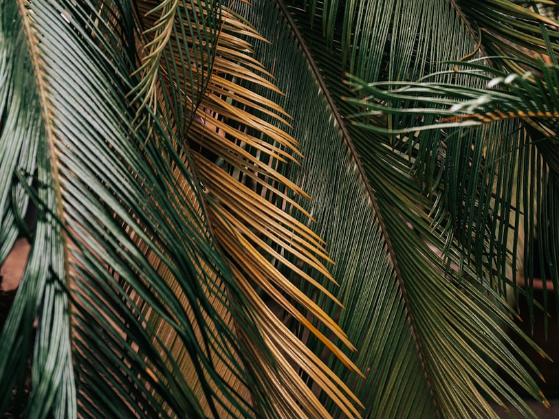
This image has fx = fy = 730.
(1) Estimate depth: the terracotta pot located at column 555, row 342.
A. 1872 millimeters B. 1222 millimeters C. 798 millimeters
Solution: A
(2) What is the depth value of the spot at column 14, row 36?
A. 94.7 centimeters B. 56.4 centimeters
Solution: A
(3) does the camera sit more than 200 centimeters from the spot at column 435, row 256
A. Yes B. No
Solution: B
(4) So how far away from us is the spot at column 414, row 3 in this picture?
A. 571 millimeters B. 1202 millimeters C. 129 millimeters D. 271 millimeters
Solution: B
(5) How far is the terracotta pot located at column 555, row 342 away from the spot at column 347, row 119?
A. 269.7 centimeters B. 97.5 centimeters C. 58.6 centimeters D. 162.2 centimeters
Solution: B
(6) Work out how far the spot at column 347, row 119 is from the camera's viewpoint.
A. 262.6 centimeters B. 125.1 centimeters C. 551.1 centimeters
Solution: B
